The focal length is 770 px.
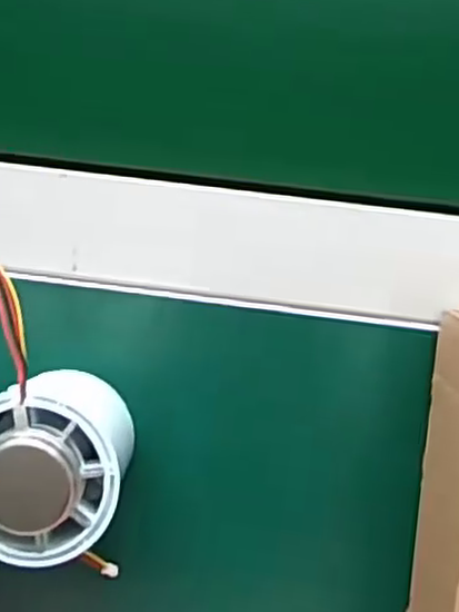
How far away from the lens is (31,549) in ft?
0.796

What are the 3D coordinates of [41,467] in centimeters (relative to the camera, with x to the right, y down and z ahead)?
(-6.0, 5.1, 24.3)

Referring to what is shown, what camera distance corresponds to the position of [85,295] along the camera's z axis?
318mm

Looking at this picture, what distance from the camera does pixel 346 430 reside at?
1.075 feet

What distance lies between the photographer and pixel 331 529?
32.4 centimetres

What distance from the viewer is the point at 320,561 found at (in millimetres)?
323

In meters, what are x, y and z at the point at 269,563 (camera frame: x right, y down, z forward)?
(0.016, 0.108, 0.326)

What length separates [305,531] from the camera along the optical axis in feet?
1.068

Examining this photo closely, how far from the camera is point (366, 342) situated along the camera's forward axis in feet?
1.066

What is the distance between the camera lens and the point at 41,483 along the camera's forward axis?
0.242 m

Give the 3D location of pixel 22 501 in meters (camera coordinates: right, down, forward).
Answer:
(-0.065, 0.061, 0.240)

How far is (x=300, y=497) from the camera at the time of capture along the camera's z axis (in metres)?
0.328
